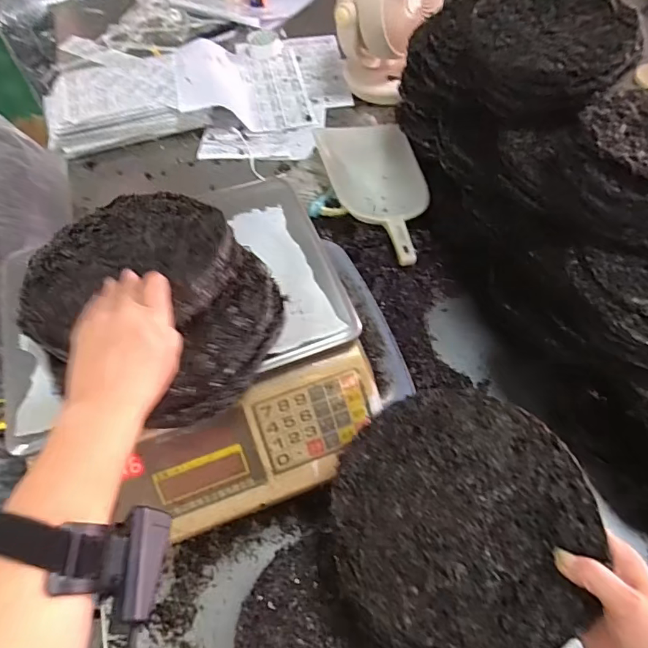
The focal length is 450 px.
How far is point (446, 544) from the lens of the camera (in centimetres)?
34.3

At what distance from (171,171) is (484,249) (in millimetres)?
665

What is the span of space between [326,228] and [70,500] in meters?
0.666

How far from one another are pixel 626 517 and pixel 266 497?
47.7 cm

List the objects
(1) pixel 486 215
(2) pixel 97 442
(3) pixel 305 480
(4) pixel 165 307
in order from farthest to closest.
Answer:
(1) pixel 486 215 → (3) pixel 305 480 → (4) pixel 165 307 → (2) pixel 97 442

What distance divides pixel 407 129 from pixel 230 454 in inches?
27.36

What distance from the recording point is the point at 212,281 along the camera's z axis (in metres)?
0.381

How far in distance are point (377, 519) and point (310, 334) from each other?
17.0 centimetres

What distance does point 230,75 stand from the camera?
1.095 m

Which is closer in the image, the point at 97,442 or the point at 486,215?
the point at 97,442

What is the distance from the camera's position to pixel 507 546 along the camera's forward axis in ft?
1.085

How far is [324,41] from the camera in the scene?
4.079 ft

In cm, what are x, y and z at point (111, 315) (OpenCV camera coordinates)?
(-15.3, -0.6, 32.8)

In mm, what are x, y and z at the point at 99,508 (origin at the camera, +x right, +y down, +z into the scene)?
(-137, 113, 278)

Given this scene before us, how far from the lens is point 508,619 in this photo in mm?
312

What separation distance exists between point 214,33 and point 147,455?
4.080 ft

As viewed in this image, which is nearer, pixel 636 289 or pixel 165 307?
pixel 165 307

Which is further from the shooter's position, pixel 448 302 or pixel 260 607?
pixel 448 302

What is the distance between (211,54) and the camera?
3.602 ft

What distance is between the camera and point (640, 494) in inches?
22.29

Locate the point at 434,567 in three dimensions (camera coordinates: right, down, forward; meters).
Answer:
(0.083, 0.182, 0.340)

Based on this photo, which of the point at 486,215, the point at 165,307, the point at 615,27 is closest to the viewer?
the point at 165,307

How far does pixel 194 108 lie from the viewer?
95.9 cm
